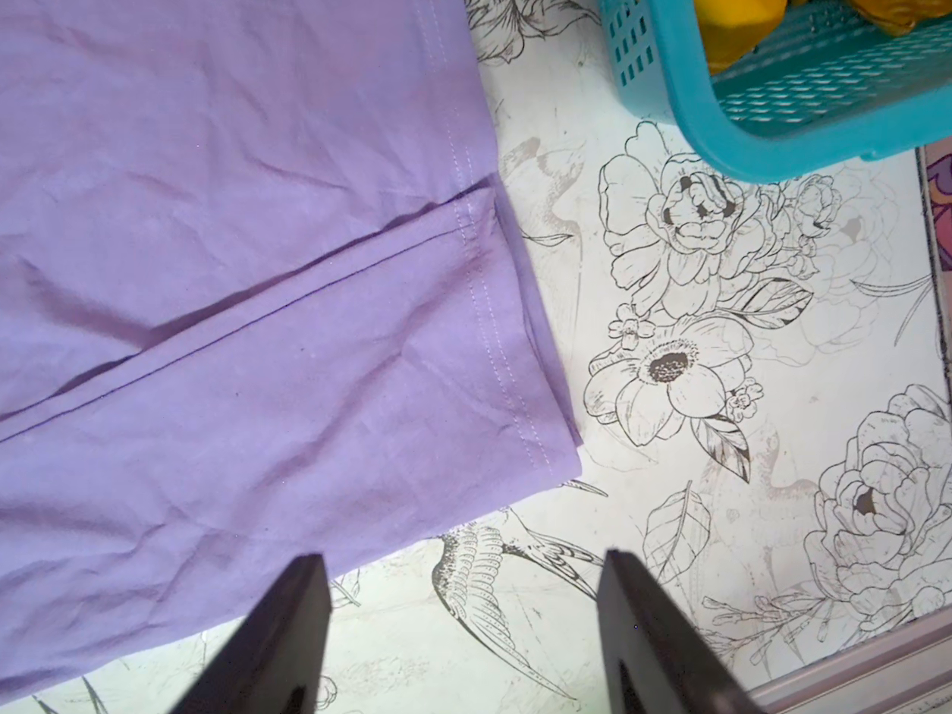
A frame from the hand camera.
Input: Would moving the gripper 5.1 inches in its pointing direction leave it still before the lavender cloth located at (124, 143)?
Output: Yep.
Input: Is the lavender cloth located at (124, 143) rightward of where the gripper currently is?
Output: Nope.
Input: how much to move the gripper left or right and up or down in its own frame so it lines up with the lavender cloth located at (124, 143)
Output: Left 6.1 inches, up 1.7 inches.
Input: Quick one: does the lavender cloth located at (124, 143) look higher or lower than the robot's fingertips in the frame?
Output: Higher.
